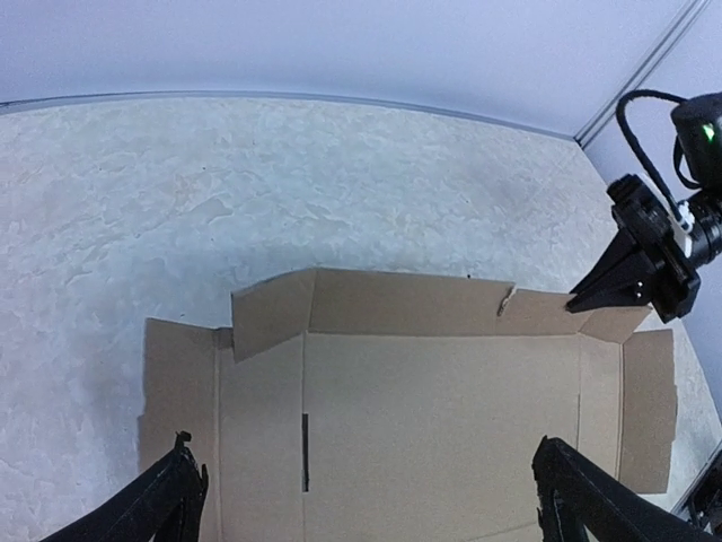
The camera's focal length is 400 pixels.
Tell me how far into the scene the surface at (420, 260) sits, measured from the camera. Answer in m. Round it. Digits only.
0.43
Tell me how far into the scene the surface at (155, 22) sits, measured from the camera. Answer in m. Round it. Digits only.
0.37
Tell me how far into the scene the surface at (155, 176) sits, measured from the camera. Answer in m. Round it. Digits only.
0.37
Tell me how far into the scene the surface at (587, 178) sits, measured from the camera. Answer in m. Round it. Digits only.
0.71
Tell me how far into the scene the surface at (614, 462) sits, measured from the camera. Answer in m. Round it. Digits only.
0.31
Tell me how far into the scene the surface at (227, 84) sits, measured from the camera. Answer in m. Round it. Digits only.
0.49
